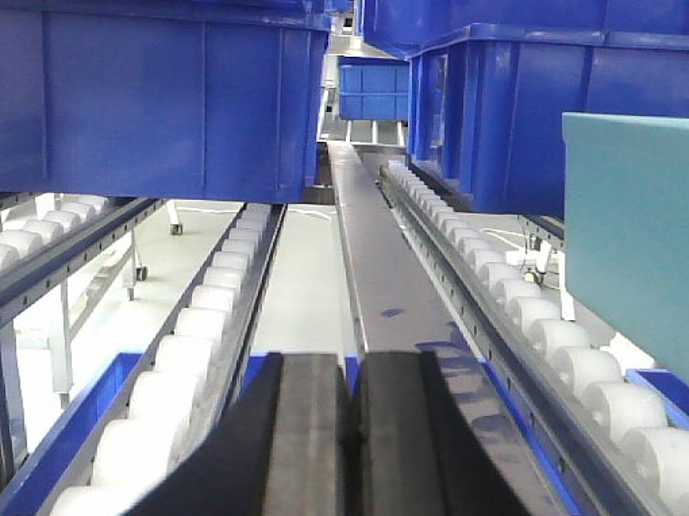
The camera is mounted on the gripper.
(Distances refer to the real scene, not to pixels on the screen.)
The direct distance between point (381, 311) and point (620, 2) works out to 61.2 cm.
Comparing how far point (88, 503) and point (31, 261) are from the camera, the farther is point (31, 261).
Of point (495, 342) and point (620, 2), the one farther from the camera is point (620, 2).
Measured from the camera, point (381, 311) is 35.1 cm away.
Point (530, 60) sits 56.9 cm from the camera.
